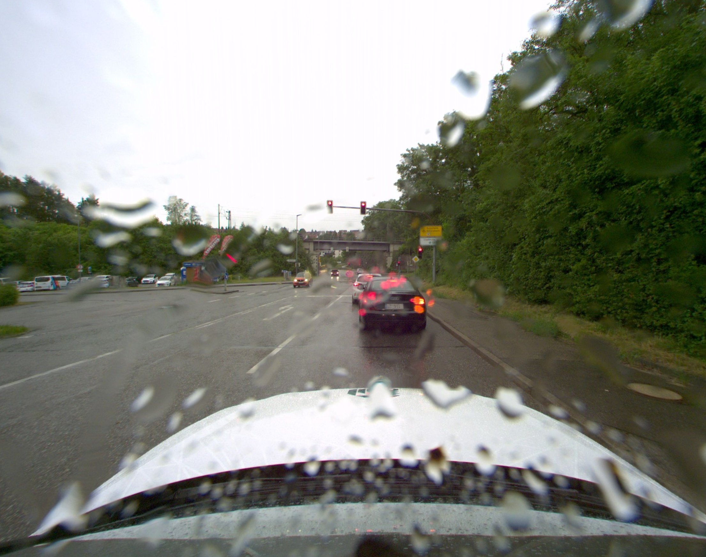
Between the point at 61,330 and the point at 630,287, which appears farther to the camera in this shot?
the point at 61,330

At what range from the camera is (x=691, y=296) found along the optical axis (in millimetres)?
5048

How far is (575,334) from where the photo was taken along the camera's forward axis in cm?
623

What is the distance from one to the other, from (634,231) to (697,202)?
130 centimetres

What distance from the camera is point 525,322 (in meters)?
7.83

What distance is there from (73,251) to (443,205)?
71.0 meters

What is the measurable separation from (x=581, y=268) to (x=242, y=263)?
6184 centimetres

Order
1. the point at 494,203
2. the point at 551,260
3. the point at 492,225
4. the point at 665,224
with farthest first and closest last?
the point at 494,203, the point at 492,225, the point at 551,260, the point at 665,224

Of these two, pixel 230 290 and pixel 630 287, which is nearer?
pixel 630 287

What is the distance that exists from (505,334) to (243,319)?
25.7ft

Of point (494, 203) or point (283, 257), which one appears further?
point (283, 257)

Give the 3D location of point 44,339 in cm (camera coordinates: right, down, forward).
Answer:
(-766, 149, 820)

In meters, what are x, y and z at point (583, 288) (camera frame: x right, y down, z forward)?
(5.49, 0.23, 7.11)

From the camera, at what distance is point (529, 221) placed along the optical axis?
940 cm

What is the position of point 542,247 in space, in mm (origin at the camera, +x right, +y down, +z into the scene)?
(5540, -885, 8733)

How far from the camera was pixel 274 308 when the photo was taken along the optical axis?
13498mm

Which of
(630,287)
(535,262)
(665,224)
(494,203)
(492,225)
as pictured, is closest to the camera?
(665,224)

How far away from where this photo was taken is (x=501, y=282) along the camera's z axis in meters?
12.2

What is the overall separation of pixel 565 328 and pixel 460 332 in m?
2.48

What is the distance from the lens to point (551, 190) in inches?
310

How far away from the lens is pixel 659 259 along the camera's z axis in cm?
580

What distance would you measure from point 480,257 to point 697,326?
33.4ft

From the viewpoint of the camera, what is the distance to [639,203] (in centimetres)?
568
